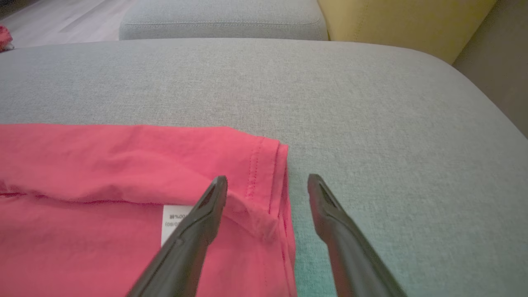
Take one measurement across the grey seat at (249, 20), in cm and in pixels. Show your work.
Physical span: about 51.2 cm
Edges: (123, 20), (324, 20)
Span in pixels = 324 - 123 = 201 px
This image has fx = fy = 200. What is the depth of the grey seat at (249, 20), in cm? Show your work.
Depth = focal length * physical span / span in pixels = 200 * 51.2 / 201 = 50.9 cm
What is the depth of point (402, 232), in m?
0.144
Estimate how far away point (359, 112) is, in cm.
21.5
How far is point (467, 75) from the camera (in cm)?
47.2
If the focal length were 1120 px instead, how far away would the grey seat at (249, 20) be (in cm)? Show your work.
Depth = focal length * physical span / span in pixels = 1120 * 51.2 / 201 = 285.3 cm
